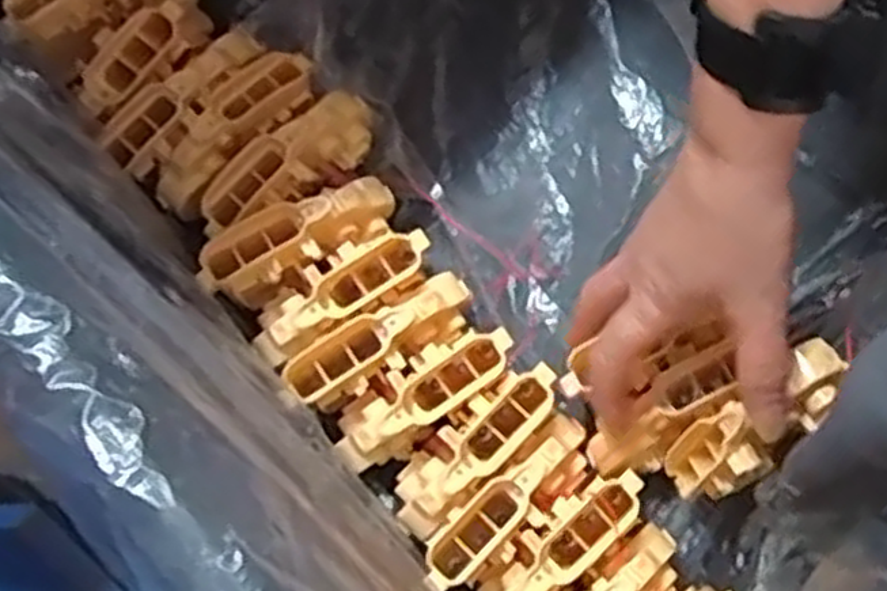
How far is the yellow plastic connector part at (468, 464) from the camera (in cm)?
46.9
